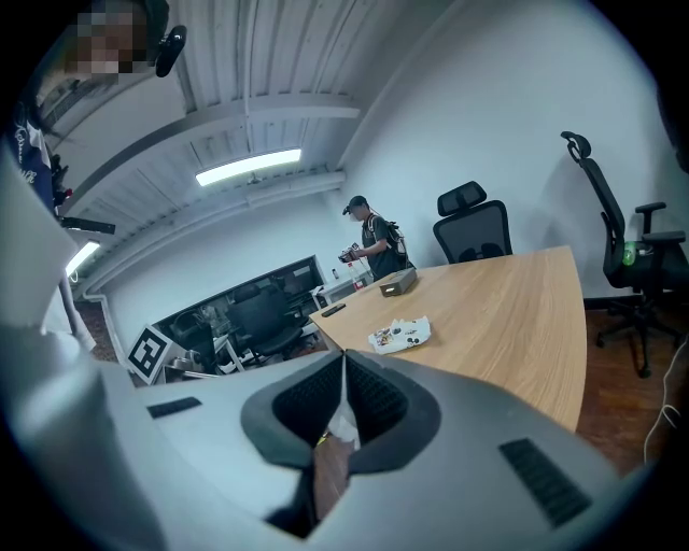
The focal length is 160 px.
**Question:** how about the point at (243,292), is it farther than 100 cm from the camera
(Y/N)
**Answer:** Y

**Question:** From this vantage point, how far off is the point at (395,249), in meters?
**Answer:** 1.563 m

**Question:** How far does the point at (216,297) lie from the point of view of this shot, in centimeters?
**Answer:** 248.4 cm

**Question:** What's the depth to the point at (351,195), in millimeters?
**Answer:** 2793 mm

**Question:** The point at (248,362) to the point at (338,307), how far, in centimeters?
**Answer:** 237.9 cm

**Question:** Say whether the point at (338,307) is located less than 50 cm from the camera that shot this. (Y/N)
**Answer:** N

